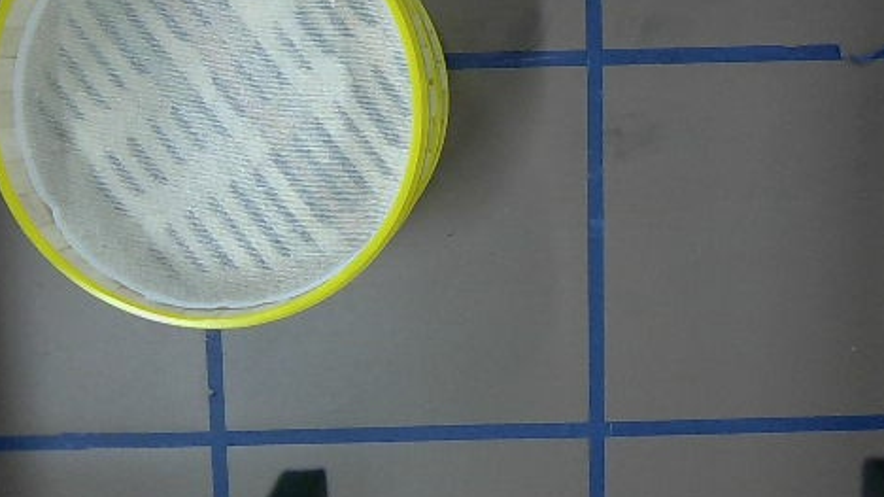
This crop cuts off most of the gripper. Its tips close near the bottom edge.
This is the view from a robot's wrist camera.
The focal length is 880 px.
How much more must the gripper move forward for its fingers to be level with the steamer (inches)?
Answer: 12.3
Say whether the arm needs to shift left or right to align with the steamer.
Answer: left
